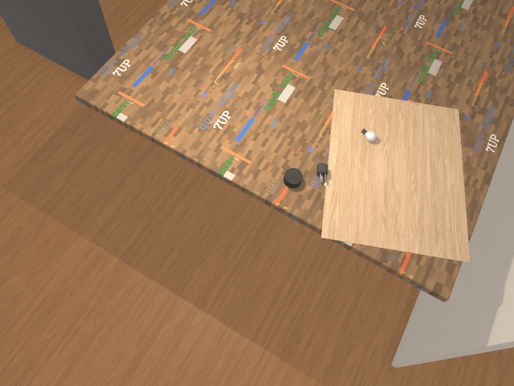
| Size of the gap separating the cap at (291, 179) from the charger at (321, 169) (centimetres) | 4.2 |
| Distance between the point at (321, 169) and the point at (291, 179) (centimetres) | 8.5 |
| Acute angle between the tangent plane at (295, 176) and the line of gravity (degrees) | 90 |
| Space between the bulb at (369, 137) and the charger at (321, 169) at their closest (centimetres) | 14.9 |
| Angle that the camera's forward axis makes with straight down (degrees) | 26 |
